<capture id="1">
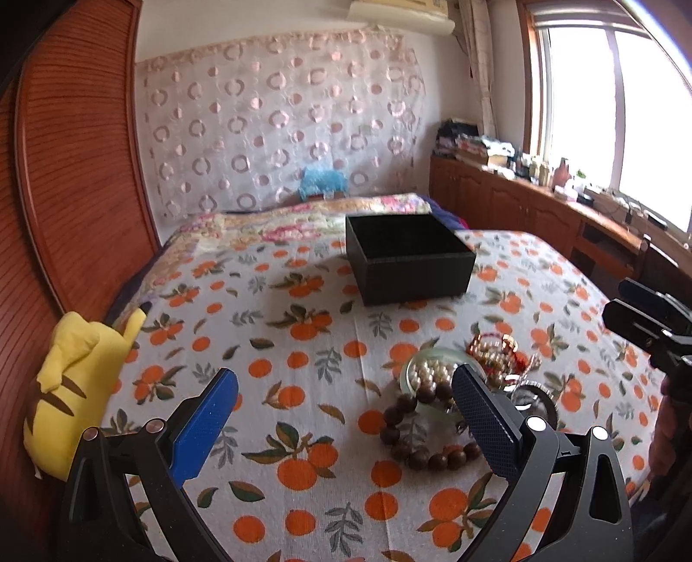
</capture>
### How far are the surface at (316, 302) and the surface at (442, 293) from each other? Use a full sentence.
The real-world distance between the surface at (316, 302) and the surface at (442, 293) is approximately 5.6 inches.

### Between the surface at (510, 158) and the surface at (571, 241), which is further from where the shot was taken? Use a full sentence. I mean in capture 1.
Between the surface at (571, 241) and the surface at (510, 158), the more distant from the lens is the surface at (510, 158).

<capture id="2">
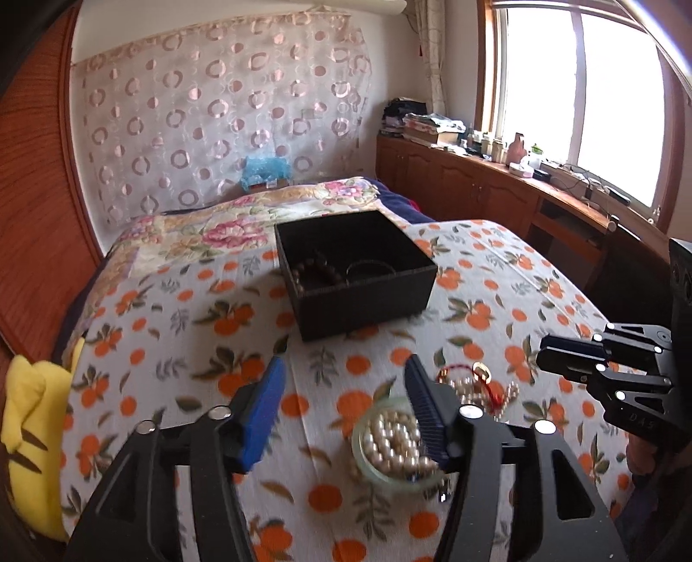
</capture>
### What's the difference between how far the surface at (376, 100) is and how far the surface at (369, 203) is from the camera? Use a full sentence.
From the viewpoint, the surface at (376, 100) is farther than the surface at (369, 203) by approximately 21.6 inches.

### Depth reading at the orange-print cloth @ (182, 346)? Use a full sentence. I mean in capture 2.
The orange-print cloth @ (182, 346) has a depth from the camera of 8.6 inches.

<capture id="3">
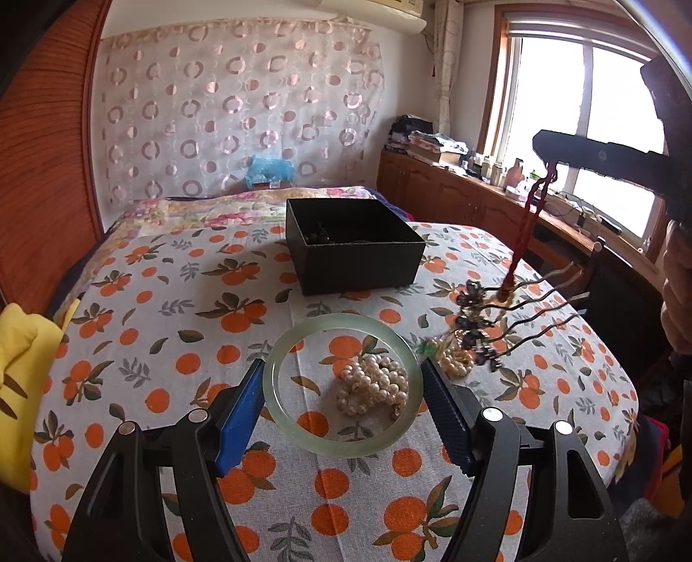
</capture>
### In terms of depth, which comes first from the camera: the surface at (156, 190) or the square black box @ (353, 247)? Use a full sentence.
Of the surface at (156, 190) and the square black box @ (353, 247), the camera is closer to the square black box @ (353, 247).

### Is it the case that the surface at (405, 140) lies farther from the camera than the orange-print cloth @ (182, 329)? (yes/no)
Yes.

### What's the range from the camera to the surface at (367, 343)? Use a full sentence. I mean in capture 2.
The photo places the surface at (367, 343) at a depth of 9.2 inches.

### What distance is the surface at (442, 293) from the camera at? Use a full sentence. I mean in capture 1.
The camera is separated from the surface at (442, 293) by 11.4 inches.

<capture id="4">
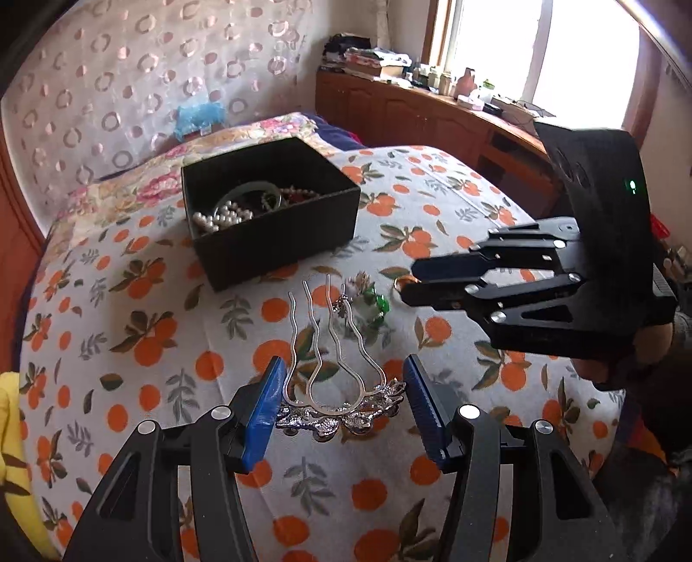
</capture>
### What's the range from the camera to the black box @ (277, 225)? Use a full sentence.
The black box @ (277, 225) appears at a camera distance of 6.8 inches.

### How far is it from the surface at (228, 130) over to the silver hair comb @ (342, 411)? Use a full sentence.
Between the surface at (228, 130) and the silver hair comb @ (342, 411), the distance is 55.9 inches.

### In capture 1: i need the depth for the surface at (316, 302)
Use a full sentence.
The depth at the surface at (316, 302) is 11.6 inches.

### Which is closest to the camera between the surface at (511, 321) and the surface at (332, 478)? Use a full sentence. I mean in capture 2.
Depth-wise, of the surface at (511, 321) and the surface at (332, 478), the nearer is the surface at (332, 478).

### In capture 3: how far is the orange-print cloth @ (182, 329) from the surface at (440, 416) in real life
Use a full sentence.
The vector from the surface at (440, 416) to the orange-print cloth @ (182, 329) has a length of 8.4 inches.

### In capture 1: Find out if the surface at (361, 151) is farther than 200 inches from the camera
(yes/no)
No.

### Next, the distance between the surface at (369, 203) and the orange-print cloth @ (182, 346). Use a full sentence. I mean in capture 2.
As the crow flies, the surface at (369, 203) to the orange-print cloth @ (182, 346) is 45.2 inches.

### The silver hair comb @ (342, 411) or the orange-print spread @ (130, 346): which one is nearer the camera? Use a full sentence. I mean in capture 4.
Out of the silver hair comb @ (342, 411) and the orange-print spread @ (130, 346), closest to the camera is the silver hair comb.

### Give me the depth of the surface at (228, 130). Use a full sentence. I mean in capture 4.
Judging by eye, the surface at (228, 130) is 41.7 inches from the camera.

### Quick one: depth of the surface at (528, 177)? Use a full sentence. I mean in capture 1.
The surface at (528, 177) has a depth from the camera of 54.8 inches.

